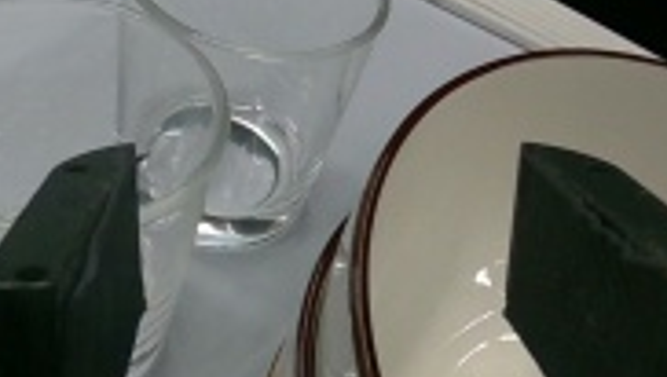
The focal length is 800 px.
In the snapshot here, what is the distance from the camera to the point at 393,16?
0.371m

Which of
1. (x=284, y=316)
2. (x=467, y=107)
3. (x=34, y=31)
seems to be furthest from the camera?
(x=284, y=316)

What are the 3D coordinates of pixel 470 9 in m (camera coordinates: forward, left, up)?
(0.380, -0.064, 0.086)

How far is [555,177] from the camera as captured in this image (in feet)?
0.303

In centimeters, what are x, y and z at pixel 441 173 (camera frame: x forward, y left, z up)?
(14.6, -1.9, 0.3)

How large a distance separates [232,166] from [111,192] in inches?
5.47

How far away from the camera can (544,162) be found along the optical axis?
0.315ft

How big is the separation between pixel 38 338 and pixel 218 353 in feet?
0.543

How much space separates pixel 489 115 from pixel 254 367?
0.116 m

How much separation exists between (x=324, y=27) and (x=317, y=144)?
0.038 metres

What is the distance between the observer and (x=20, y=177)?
0.705 feet

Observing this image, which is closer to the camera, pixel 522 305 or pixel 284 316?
pixel 522 305

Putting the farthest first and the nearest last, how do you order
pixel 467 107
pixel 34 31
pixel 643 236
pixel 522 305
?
pixel 34 31, pixel 467 107, pixel 522 305, pixel 643 236

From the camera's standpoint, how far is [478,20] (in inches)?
15.03

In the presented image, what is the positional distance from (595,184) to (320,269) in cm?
5.8

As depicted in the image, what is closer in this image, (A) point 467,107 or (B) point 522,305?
(B) point 522,305

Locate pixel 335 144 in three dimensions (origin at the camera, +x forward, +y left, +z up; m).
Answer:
(0.303, 0.000, 0.017)

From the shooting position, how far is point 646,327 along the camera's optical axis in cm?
7.4

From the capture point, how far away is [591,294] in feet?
0.273

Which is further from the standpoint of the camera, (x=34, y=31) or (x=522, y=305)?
(x=34, y=31)

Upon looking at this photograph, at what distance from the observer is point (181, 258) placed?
0.605 ft

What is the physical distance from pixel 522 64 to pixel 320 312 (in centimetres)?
5.9

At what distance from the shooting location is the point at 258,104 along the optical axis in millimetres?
208
